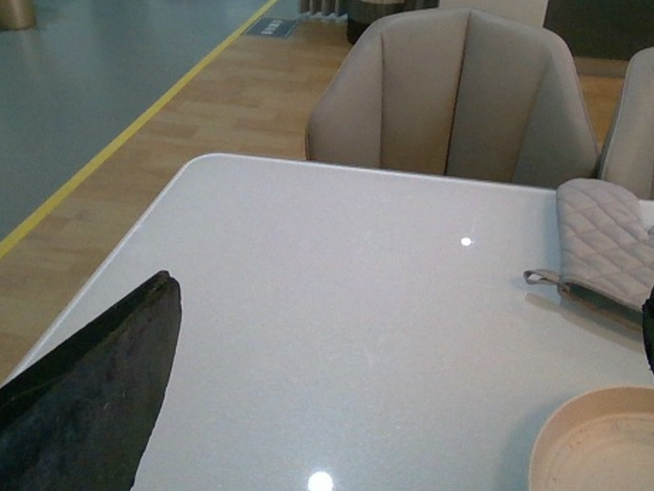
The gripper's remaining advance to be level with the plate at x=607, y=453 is 0.190 m.
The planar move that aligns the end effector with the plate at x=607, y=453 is 0.185 m to the right and 0.331 m down.
